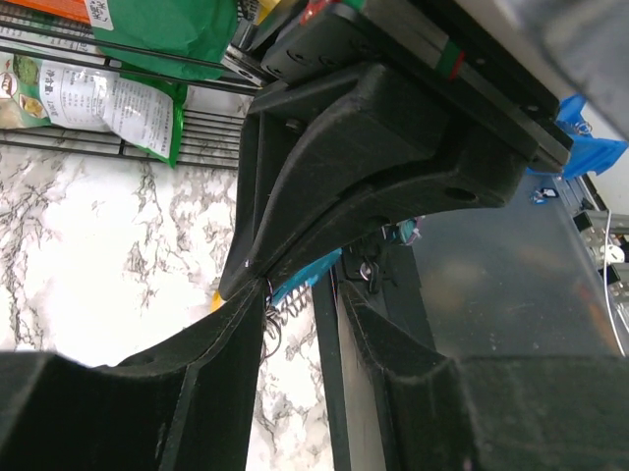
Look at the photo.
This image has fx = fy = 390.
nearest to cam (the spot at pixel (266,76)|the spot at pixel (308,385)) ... spot at pixel (266,76)
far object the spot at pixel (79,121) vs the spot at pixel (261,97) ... spot at pixel (79,121)
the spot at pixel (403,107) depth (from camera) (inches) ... 3.0
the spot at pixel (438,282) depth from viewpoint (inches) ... 22.0
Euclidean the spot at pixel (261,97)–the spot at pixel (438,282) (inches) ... 18.7
